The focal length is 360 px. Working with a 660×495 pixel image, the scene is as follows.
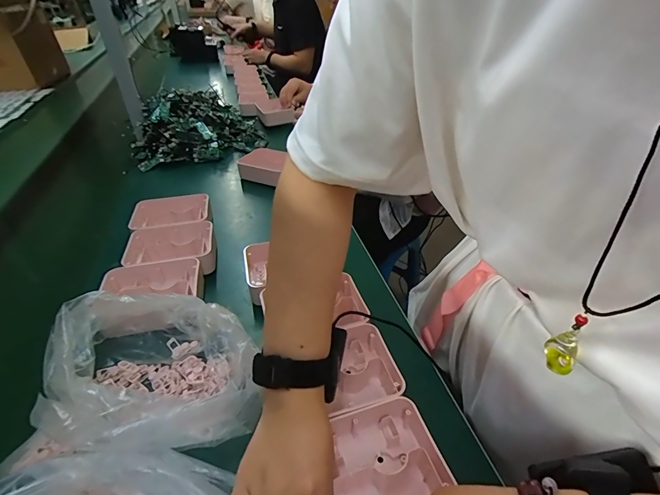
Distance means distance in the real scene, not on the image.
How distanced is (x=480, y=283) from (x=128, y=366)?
1.294ft

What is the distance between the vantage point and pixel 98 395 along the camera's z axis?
0.313 m

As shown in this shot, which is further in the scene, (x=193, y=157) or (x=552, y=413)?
(x=193, y=157)

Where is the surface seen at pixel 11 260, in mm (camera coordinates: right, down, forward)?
(-552, 23, 623)

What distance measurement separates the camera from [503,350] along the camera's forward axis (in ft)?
1.044

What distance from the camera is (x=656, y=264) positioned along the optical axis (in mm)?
167

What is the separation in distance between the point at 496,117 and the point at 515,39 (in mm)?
36

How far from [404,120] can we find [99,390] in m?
0.339

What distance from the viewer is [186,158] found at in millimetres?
864

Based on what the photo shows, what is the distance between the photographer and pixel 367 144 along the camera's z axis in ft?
0.857

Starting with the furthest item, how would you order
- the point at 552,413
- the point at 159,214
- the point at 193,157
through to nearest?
the point at 193,157 → the point at 159,214 → the point at 552,413

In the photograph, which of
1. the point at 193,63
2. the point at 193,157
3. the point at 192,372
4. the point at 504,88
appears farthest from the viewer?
the point at 193,63

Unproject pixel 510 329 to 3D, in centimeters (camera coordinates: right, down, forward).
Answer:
(15.6, 7.1, 30.9)

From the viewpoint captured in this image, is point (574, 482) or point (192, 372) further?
point (192, 372)

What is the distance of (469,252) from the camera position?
39.3 centimetres

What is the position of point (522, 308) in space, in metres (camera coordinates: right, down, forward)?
(0.160, 0.051, 0.299)

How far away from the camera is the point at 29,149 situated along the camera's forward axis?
1.058 m

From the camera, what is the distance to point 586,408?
273 millimetres

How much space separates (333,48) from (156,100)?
2.763 ft

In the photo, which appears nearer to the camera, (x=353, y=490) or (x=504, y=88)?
(x=504, y=88)

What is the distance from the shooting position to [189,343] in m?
0.439

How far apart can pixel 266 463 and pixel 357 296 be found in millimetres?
229

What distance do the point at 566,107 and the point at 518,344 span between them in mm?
213
